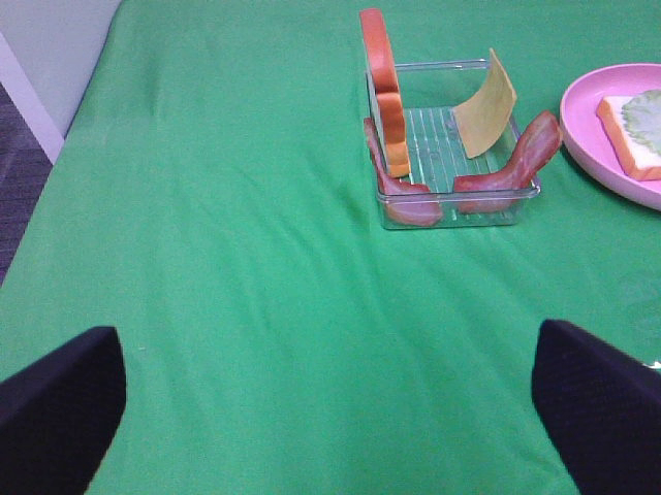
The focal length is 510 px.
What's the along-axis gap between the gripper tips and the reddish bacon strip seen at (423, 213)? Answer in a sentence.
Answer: The along-axis distance from the fingertips to the reddish bacon strip seen at (423, 213) works out to 315 millimeters.
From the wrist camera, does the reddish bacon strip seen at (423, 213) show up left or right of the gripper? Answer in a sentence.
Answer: Compared with the jaws, the reddish bacon strip seen at (423, 213) is off to the right.
